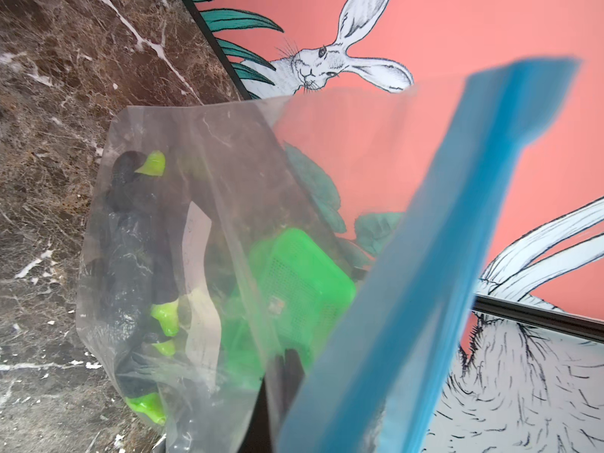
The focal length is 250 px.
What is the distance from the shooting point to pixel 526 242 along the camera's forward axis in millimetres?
533

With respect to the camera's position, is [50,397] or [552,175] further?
[552,175]

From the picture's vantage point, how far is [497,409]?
61.3cm

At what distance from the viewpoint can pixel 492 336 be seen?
69.7cm

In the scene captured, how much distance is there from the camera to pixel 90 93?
0.29 m

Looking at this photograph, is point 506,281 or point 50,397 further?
point 506,281

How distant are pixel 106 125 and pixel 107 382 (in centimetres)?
32.8

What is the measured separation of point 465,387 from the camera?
0.66m

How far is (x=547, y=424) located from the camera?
0.57 m

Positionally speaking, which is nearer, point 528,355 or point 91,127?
point 91,127

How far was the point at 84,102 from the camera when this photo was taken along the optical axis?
290 mm

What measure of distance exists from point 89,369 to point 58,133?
0.931 feet

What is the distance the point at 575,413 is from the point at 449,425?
23.4 centimetres

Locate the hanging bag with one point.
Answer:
(234, 164)

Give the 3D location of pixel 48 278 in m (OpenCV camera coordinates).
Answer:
(-0.300, 0.058, 0.280)

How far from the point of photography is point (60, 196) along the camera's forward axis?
0.923 feet

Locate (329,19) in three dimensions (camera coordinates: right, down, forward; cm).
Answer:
(3.9, -28.2, 36.6)

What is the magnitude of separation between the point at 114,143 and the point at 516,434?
902 mm
